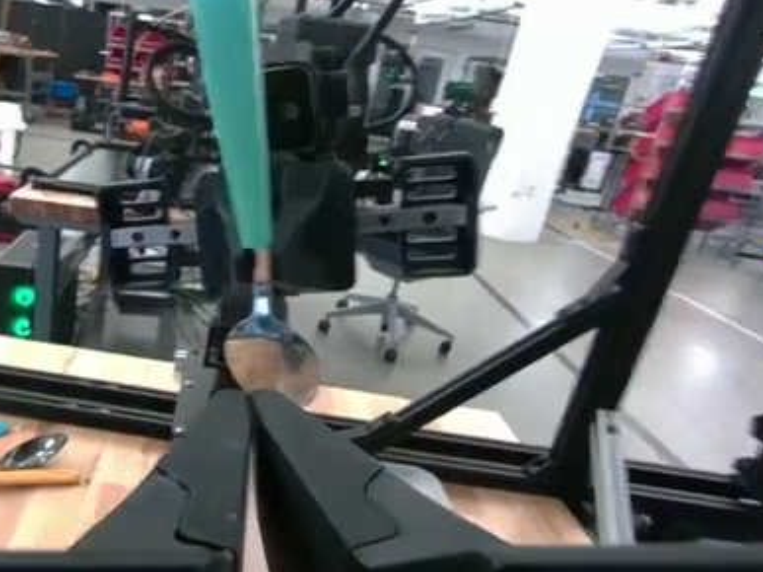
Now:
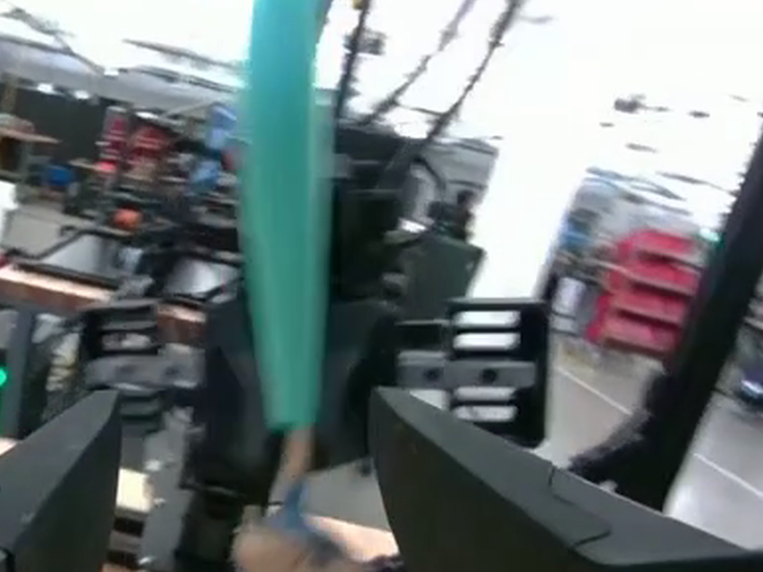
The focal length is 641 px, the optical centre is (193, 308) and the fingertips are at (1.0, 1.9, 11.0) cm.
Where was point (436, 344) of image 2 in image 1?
[389, 196]
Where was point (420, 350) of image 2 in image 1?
[376, 202]
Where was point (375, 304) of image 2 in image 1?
[333, 164]
